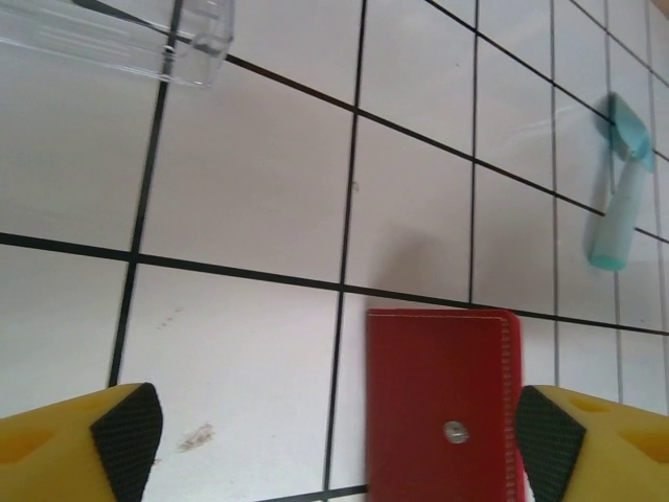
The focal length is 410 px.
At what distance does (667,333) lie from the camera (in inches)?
16.66

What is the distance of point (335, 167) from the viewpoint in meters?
0.221

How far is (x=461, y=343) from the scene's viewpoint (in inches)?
7.16

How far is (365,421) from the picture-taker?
21.4 cm

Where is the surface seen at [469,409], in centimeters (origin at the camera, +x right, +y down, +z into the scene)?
(5.8, 6.6, 17.3)

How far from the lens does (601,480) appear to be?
0.065m

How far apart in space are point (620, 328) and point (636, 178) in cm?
13.6

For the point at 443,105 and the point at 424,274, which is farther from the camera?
the point at 443,105

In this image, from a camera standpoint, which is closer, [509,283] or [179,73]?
[179,73]

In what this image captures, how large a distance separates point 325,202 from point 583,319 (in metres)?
0.259

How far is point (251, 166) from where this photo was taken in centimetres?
19.5

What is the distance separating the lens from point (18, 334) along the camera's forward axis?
141 millimetres

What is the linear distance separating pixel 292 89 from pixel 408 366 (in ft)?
0.491

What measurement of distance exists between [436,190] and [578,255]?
0.557ft

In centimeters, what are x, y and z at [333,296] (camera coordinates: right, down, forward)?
(0.1, 2.2, 21.2)

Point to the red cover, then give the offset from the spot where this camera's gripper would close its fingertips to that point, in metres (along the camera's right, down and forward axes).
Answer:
(444, 402), offset (0.048, 0.031, 0.087)

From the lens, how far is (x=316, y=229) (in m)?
0.210

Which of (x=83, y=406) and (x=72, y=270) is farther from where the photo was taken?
(x=72, y=270)
